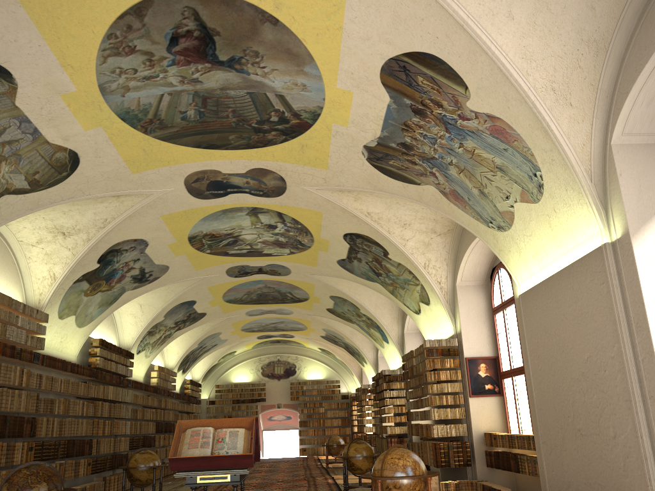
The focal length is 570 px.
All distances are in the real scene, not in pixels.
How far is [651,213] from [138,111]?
839 cm

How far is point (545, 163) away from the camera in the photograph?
8203 mm

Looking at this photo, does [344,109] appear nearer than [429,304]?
Yes

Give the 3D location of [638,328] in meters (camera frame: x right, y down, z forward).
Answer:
(3.90, 0.90, 7.11)

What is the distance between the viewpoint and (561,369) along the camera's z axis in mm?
9036

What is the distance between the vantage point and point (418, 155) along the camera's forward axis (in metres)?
10.5

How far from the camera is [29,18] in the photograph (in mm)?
7615

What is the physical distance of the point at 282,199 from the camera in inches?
575

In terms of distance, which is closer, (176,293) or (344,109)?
(344,109)

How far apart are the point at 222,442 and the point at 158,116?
19.5 ft

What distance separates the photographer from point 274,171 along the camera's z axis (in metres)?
13.0

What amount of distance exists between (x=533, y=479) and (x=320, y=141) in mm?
8783

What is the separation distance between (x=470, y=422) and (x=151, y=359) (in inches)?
627

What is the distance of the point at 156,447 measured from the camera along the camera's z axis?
90.2ft

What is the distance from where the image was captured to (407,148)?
34.2ft

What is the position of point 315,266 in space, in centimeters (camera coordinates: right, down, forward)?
(-42, 36, 2004)

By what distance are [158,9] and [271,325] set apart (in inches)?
1014

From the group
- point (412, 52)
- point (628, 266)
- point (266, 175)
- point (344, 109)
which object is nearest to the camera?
point (628, 266)

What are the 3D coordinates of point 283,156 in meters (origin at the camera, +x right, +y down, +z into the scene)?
(-0.95, -2.17, 12.25)

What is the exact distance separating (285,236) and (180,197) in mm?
4153

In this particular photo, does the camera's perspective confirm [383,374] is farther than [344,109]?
Yes

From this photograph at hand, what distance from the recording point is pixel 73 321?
16.5m

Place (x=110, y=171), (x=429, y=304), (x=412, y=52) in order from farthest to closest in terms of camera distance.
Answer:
(x=429, y=304) → (x=110, y=171) → (x=412, y=52)
